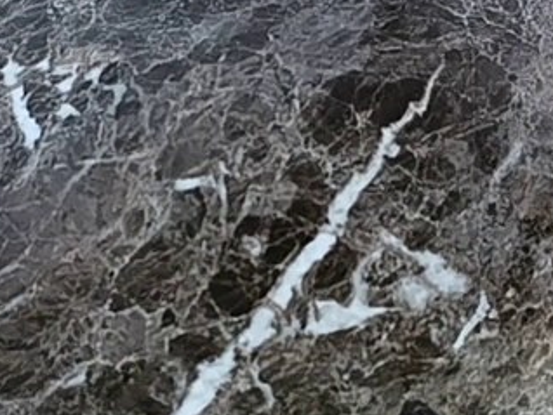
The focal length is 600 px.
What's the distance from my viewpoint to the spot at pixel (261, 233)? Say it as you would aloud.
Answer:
Sixteen centimetres.
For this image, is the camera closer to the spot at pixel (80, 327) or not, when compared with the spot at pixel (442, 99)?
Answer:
Yes.
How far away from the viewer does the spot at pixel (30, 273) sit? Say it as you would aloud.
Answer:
Sixteen centimetres.
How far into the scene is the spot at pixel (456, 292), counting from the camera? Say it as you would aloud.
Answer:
Fifteen centimetres.
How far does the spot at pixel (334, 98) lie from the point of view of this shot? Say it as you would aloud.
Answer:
Eighteen centimetres.
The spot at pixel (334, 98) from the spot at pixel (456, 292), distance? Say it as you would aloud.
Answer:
Seven centimetres.
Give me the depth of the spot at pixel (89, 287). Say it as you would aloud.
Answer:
Fifteen centimetres.
